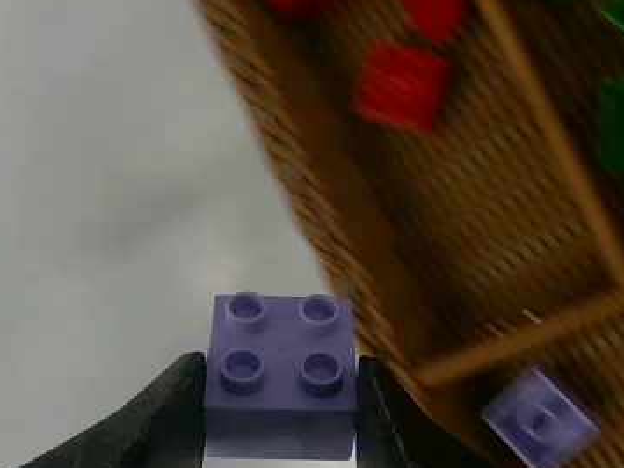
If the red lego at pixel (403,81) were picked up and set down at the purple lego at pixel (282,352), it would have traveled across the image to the left.
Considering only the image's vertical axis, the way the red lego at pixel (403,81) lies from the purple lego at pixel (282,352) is up.
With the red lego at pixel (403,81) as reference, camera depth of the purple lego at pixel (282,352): closer.
